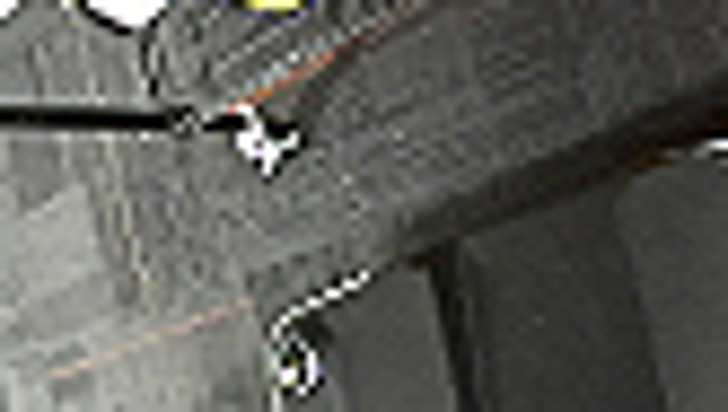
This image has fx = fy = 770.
camera to the surface at (346, 74) distance pls
(Unit: centimetres) Round it. Just the number.
Answer: 104
The surface at (320, 170) vs the surface at (328, 302), which is nearer the lens?
Answer: surface at (328, 302)
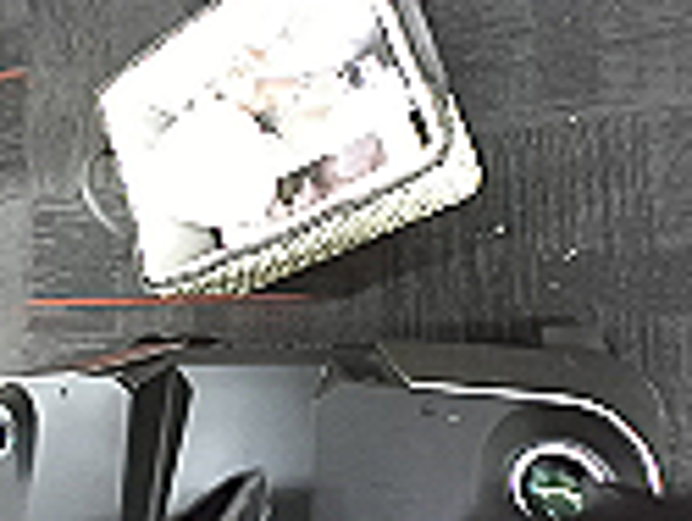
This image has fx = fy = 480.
camera to the surface at (168, 451) distance pls
(Unit: centimetres) Round it. Just the number.
Answer: 46
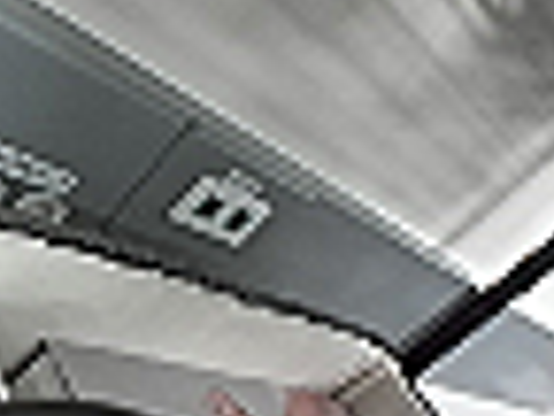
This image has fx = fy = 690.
camera to the surface at (519, 204) distance pls
(Unit: centimetres) Round it. Just the number.
Answer: 72
